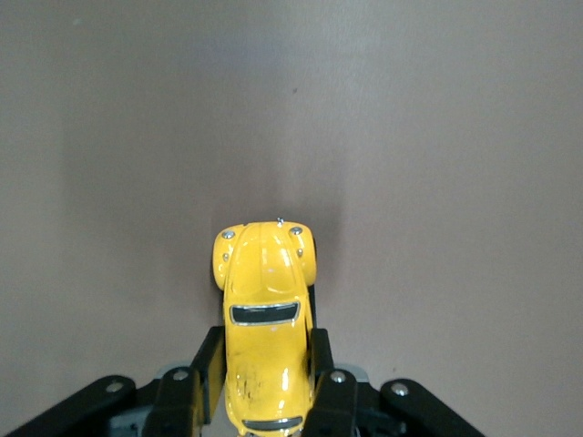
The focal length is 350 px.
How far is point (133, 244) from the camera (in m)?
0.17
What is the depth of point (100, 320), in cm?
17.4
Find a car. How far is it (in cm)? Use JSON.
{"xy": [264, 259], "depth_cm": 14.6}
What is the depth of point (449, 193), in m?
0.18
